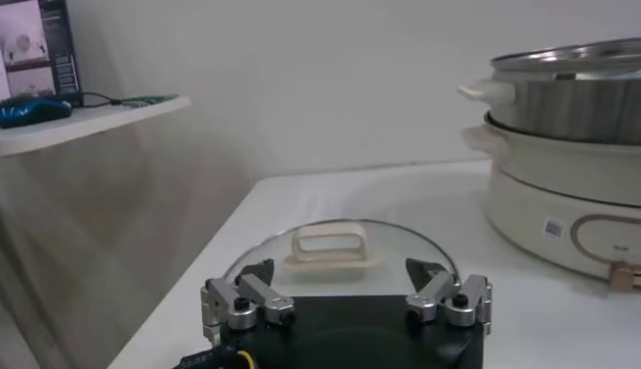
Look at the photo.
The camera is 25.0 cm above the tabletop.
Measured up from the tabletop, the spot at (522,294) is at 0.0 cm.
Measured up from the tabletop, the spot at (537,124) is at 15.9 cm.
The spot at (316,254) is 3.6 cm above the tabletop.
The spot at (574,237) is 5.0 cm above the tabletop.
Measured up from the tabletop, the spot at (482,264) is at 0.0 cm.
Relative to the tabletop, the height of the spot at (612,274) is 2.3 cm.
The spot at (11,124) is 21.8 cm above the tabletop.
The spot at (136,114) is 20.5 cm above the tabletop.
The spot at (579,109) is 17.8 cm above the tabletop.
